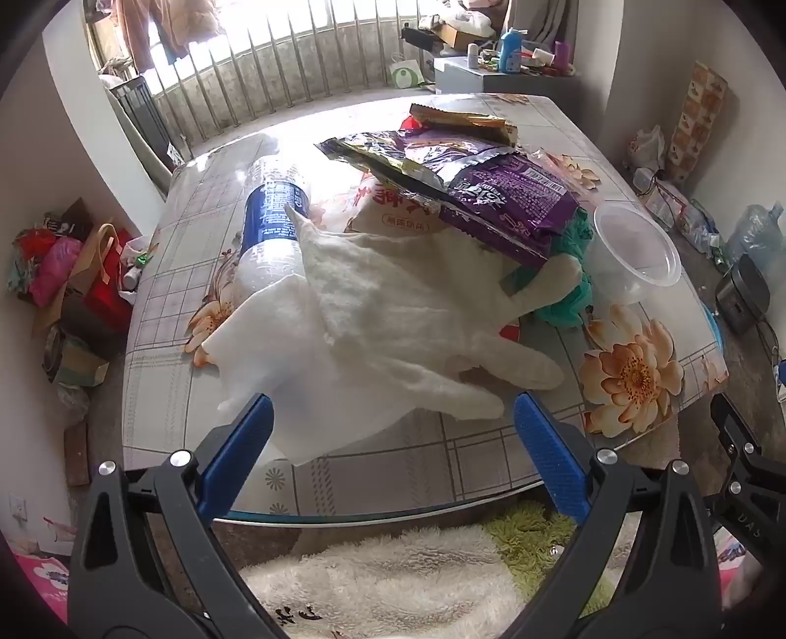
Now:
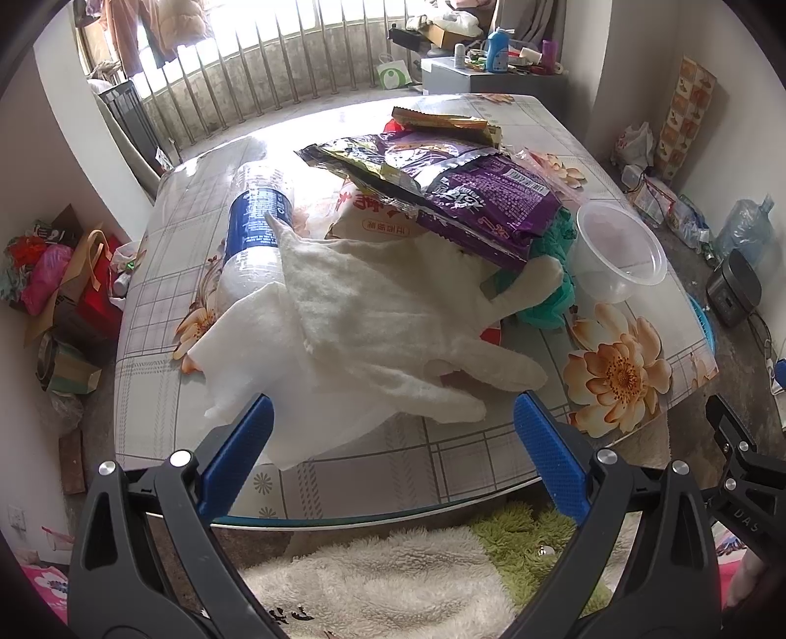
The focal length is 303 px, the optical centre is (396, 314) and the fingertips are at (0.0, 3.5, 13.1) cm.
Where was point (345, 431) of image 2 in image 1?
[364, 427]
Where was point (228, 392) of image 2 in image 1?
[243, 386]
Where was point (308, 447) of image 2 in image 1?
[323, 442]
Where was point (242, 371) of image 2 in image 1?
[259, 364]
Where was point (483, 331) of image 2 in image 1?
[502, 327]
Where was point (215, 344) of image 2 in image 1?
[231, 337]
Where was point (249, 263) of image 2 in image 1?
[266, 255]
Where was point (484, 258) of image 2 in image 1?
[504, 255]
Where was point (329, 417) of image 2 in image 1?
[349, 411]
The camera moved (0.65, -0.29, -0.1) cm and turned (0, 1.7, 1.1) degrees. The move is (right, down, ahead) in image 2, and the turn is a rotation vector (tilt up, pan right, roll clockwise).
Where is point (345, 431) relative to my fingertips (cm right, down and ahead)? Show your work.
In image 1: (364, 427)
Lens distortion: too large to triangulate
Depth by eye ≈ 16.2 cm
Right of the camera ≈ -2.9 cm
Down from the camera ≈ 6.7 cm
From the fingertips = (right, down, depth) − fingertips = (-2.9, 6.7, 16.2) − (0.0, 3.5, 13.1) = (-2.9, 3.2, 3.1) cm
Between the fingers? no
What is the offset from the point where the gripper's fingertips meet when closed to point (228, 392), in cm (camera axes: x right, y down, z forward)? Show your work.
In image 1: (243, 386)
Lens distortion: too large to triangulate
Depth by eye ≈ 15.2 cm
Right of the camera ≈ -9.8 cm
Down from the camera ≈ 4.6 cm
From the fingertips = (right, down, depth) − fingertips = (-9.8, 4.6, 15.2) − (0.0, 3.5, 13.1) = (-9.8, 1.1, 2.1) cm
Between the fingers? no
